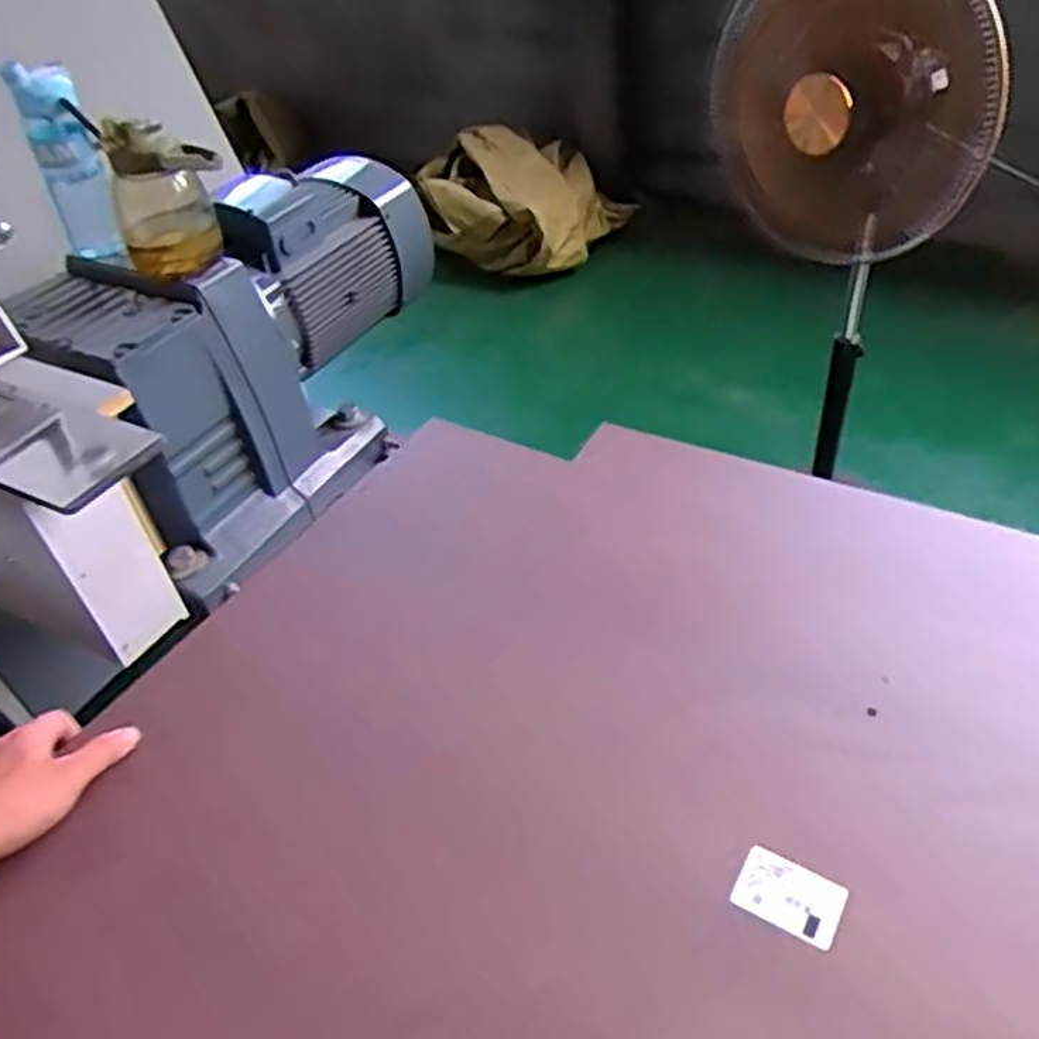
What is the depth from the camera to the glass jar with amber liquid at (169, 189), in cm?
126.5
